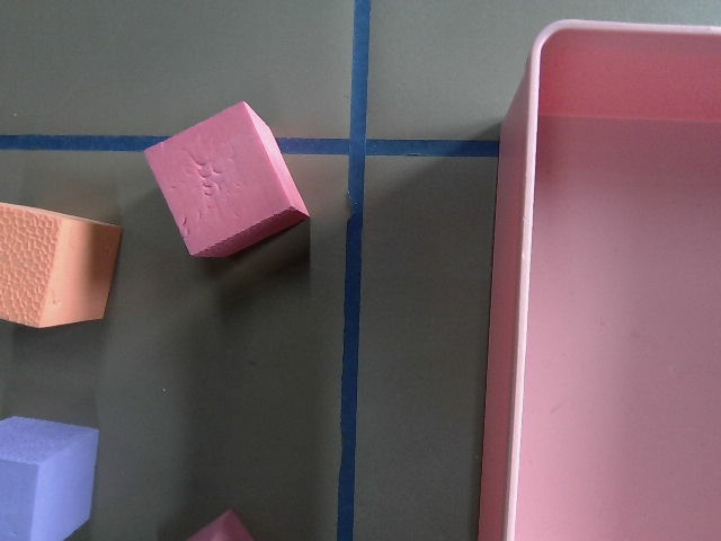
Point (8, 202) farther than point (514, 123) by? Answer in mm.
73 millimetres farther.

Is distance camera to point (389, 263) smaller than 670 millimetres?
Yes

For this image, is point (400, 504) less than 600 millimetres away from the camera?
Yes

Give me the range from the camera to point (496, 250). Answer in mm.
The camera is 310 millimetres from point (496, 250).

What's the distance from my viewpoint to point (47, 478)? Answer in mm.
288 millimetres, roughly.

